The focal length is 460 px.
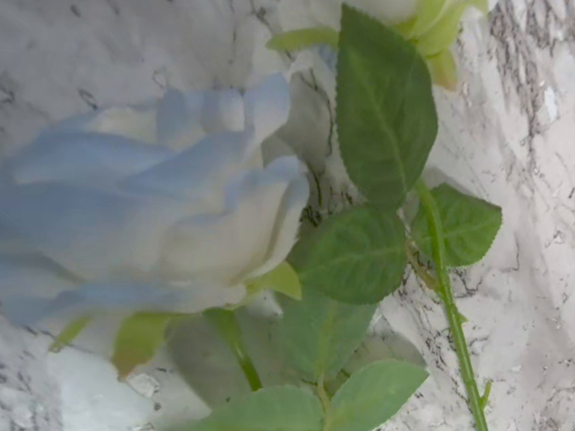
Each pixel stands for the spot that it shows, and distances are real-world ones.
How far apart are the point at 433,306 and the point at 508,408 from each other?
0.072 metres

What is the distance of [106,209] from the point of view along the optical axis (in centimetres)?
10.1

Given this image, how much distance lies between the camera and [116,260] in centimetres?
10.4

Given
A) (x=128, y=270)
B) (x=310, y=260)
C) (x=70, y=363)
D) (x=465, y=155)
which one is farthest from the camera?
(x=465, y=155)

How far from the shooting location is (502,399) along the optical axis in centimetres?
20.3

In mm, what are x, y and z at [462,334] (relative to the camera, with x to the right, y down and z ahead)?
(73, 47, 180)

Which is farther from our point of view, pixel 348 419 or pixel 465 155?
pixel 465 155

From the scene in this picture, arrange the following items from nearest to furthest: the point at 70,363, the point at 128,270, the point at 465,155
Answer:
1. the point at 128,270
2. the point at 70,363
3. the point at 465,155

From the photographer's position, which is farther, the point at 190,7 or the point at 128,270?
the point at 190,7

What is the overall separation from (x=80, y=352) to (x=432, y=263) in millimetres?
127

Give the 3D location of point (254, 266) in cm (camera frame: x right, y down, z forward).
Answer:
(-0.6, 1.2, 11.5)

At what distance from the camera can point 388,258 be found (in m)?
0.136

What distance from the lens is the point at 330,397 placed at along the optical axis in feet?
0.528

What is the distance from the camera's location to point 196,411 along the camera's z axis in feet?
0.550

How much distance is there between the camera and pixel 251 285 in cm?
11.9

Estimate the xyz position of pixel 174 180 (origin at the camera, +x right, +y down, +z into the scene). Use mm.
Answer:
(-20, -6, 103)

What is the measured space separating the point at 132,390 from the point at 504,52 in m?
0.192

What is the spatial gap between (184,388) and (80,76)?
94mm

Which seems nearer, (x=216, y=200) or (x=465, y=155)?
(x=216, y=200)

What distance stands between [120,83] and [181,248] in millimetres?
75

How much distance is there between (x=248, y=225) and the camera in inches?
4.25

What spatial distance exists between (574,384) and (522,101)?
146 mm

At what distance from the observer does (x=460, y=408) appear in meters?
0.196
